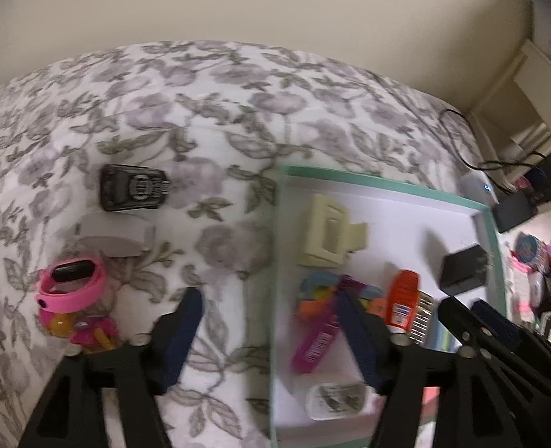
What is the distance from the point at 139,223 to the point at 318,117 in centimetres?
22.8

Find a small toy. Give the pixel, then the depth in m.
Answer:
(86,326), 0.129 m

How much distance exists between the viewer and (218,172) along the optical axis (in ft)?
0.729

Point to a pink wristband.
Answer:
(72, 286)

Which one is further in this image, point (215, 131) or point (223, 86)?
point (223, 86)

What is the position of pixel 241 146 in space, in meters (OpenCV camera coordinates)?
(-0.034, -0.078, 0.236)

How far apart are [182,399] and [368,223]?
226mm

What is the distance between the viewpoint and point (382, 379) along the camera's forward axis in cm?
6.3

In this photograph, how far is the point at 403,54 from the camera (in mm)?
340

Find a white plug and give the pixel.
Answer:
(335, 395)

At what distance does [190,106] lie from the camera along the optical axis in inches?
9.64

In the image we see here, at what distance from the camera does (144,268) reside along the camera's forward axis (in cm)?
17.9

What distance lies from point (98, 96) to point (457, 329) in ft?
1.493

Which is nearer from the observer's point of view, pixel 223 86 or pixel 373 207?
pixel 373 207

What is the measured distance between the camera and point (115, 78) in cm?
26.2

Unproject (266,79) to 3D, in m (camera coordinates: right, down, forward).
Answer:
(-0.011, -0.196, 0.291)

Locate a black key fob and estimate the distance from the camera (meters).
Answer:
(134,188), 0.146 meters

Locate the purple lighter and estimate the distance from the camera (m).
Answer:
[317, 345], 0.155 m

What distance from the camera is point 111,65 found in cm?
27.4

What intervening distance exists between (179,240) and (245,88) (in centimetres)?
20.7

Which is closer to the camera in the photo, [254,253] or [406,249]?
[254,253]

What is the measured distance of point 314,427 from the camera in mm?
148
